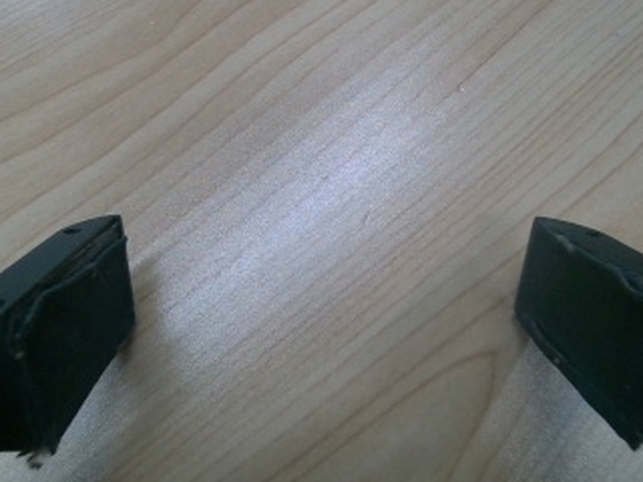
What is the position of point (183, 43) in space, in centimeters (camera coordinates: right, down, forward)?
(-4.0, -5.8, 12.5)

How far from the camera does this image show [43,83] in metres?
0.12

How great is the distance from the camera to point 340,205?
110 mm

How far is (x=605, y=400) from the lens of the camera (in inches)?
2.79

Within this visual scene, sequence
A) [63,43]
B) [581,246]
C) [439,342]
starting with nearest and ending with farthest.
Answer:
[581,246]
[439,342]
[63,43]

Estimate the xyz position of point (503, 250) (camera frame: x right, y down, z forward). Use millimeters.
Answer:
(44, 2, 109)

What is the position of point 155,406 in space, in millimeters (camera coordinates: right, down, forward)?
(-35, 35, 89)

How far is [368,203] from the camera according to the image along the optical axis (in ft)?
0.36

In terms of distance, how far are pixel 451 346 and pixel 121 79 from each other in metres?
0.11

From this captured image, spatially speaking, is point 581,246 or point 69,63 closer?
point 581,246

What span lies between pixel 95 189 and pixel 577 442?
0.12 meters

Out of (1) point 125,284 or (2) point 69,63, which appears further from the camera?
(2) point 69,63

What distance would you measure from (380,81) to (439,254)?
2.09 inches

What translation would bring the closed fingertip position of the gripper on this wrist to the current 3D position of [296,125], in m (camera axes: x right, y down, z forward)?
(-0.010, -0.033, 0.005)

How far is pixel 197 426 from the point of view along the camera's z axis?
88 mm

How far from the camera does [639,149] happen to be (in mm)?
124

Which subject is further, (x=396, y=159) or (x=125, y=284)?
(x=396, y=159)

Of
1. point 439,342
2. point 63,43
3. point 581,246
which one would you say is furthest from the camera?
point 63,43

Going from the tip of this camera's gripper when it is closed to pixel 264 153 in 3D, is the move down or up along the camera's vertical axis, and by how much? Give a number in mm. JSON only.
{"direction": "up", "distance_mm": 25}

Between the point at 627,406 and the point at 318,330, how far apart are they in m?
0.06

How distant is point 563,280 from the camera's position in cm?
7.9

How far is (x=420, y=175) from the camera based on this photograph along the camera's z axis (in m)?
0.12

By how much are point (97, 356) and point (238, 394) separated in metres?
0.03

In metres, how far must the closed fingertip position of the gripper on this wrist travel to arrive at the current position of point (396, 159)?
0.03

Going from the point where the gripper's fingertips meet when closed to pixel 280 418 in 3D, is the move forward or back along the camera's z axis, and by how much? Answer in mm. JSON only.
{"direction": "back", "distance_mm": 21}

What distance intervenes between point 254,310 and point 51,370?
0.144 feet

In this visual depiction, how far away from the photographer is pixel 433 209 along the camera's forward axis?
0.366 ft
